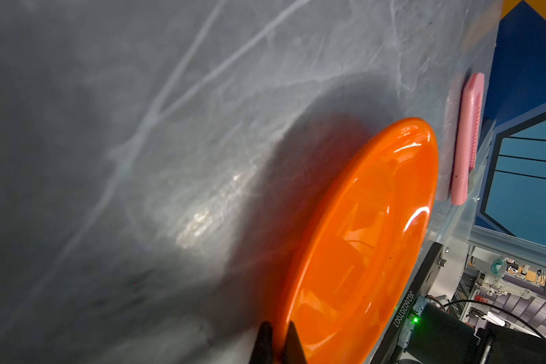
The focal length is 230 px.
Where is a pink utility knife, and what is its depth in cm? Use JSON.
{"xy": [472, 93], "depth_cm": 19.7}
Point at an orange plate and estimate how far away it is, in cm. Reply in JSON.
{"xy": [355, 257], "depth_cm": 13.9}
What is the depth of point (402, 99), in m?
0.132
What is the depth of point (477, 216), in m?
0.518
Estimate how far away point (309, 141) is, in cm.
9.1
